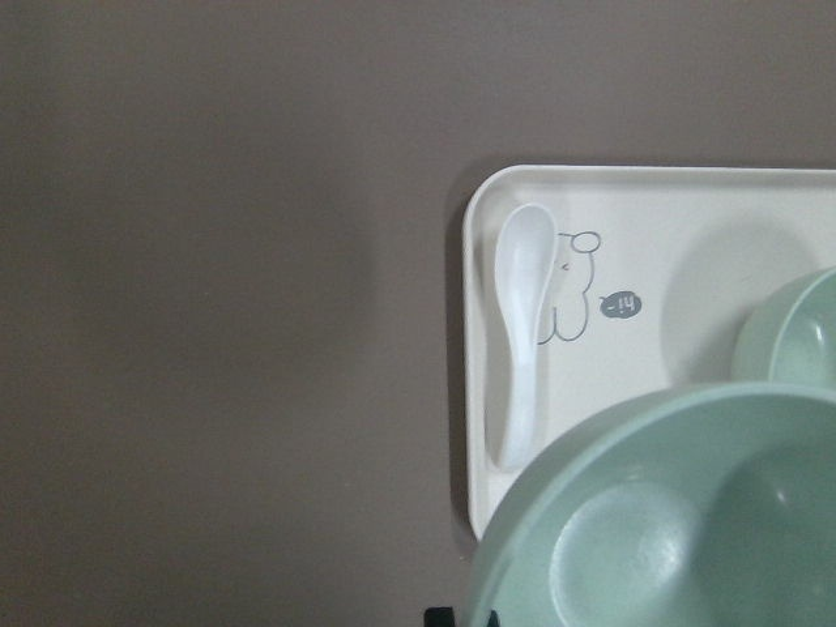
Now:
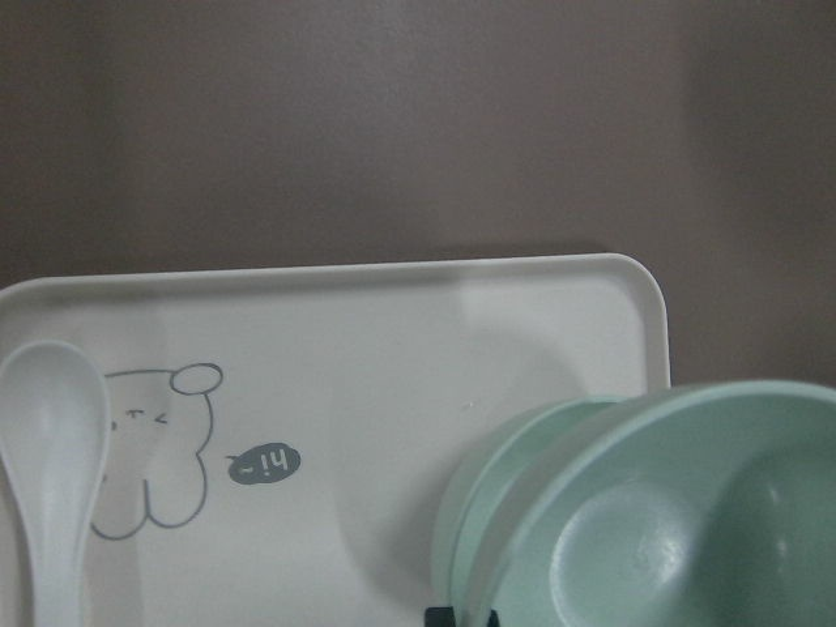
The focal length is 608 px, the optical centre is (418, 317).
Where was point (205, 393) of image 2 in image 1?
[590, 252]
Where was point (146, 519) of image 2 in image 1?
[554, 333]
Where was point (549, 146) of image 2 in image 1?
[813, 87]
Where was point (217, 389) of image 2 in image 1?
[597, 250]
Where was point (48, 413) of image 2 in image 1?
[521, 252]
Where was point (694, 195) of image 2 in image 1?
out of view
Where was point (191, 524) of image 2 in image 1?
[577, 340]
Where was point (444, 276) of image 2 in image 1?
[740, 181]
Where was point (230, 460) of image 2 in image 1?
[601, 300]
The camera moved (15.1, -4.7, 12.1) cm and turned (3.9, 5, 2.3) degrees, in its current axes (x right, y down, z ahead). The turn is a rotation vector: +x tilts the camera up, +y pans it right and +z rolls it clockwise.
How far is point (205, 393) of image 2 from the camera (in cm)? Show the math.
In image 1: (590, 252)
Lens distortion: small
Corrected for the turn = (590, 252) rotated by (-3.9, -5, -2.3) degrees = (531, 289)
Disparity in x = 531 - 205 = 326 px
Pixels from centre = 531 - 418 = 113 px
Depth = (focal length * move right - pixels from centre * move ahead) / disparity = (608 * 15.1 - 113 * 12.1) / 326 = (9180.8 - 1367.3) / 326 = 7813.5 / 326 = 24.0 cm
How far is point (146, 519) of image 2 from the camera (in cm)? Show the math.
In image 1: (554, 333)
Lens distortion: small
Corrected for the turn = (554, 333) rotated by (-3.9, -5, -2.3) degrees = (501, 370)
Disparity in x = 501 - 146 = 355 px
Pixels from centre = 501 - 418 = 83 px
Depth = (focal length * move right - pixels from centre * move ahead) / disparity = (608 * 15.1 - 83 * 12.1) / 355 = (9180.8 - 1004.3) / 355 = 8176.5 / 355 = 23.0 cm
